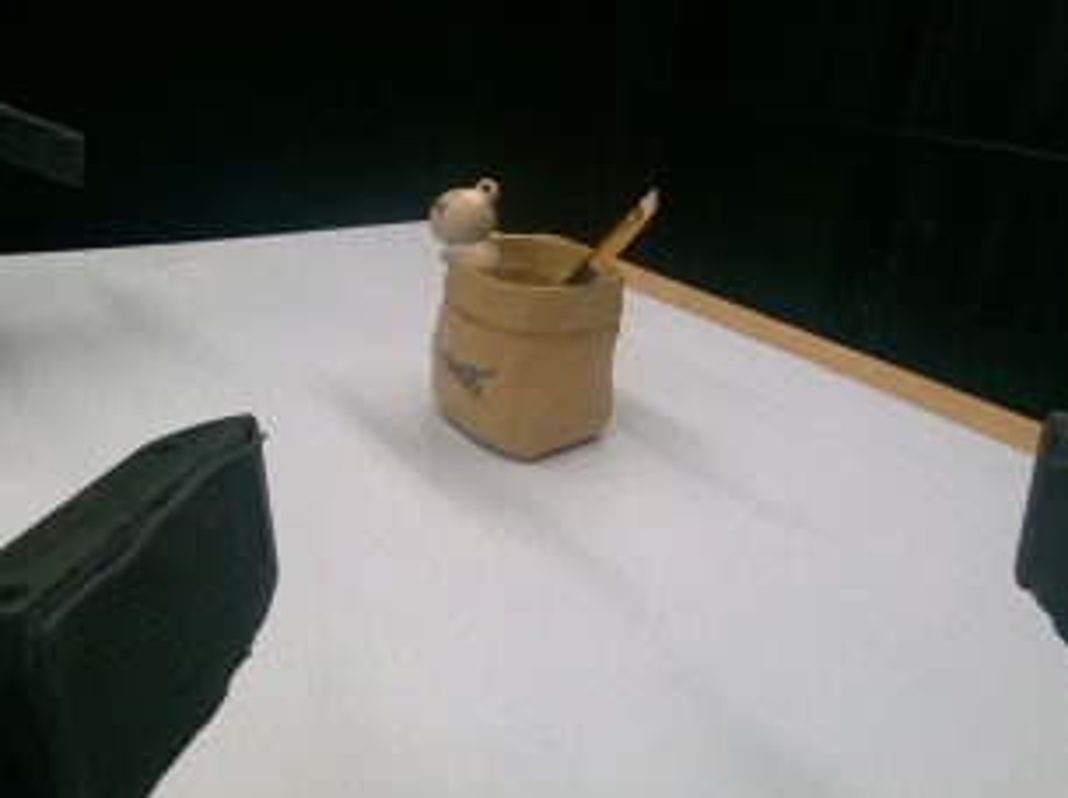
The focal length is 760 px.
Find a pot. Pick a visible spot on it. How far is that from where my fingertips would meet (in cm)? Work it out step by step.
Where the fingertips would meet: pixel (633, 432), depth ~ 11.2 cm
Pot: pixel (526, 365), depth ~ 30.0 cm
Ahead = object depth - fingertip depth = 30.0 - 11.2 = 18.8 cm
Right of the fingertips ~ -2.7 cm
Down from the fingertips ~ -1.5 cm
Straight-line distance = sqrt(ahead**2 + right**2 + down**2) = sqrt(18.8**2 + (-2.7)**2 + (-1.5)**2) = 19.1 cm
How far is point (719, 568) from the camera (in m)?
0.267
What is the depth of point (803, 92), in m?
1.607
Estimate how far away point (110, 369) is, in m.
0.367
